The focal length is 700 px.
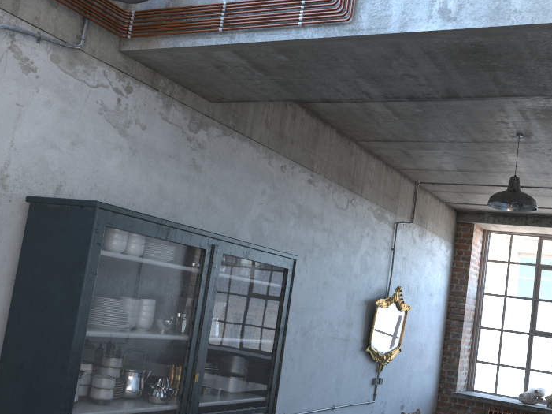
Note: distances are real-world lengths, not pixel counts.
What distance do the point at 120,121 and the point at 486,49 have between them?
2527mm

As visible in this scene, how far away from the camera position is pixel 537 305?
11767mm

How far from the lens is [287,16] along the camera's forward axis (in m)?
4.21

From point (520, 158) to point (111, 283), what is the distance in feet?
17.6

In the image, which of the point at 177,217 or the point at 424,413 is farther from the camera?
the point at 424,413

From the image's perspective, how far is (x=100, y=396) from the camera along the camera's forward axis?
414cm

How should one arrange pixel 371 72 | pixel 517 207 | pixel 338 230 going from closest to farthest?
pixel 371 72
pixel 517 207
pixel 338 230

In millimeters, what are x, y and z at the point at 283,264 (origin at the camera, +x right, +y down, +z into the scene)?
(67, 480, 5820)

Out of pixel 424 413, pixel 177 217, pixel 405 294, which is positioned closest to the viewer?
pixel 177 217

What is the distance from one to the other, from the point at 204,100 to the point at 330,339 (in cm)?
347

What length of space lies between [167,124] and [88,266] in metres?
1.71

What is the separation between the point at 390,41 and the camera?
3.98 metres

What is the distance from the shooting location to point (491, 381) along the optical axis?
469 inches

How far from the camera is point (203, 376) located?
196 inches

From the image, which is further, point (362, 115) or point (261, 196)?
point (362, 115)

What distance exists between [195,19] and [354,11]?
3.76 ft

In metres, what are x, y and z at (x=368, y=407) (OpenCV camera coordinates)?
(1.22, 2.63, 9.05)

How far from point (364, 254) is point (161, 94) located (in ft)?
13.6

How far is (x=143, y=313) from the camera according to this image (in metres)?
4.42

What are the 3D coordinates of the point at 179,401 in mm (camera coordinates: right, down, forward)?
(-655, 1321, 4765)

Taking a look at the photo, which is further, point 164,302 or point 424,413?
point 424,413

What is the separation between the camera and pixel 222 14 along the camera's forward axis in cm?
447

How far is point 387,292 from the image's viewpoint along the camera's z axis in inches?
369
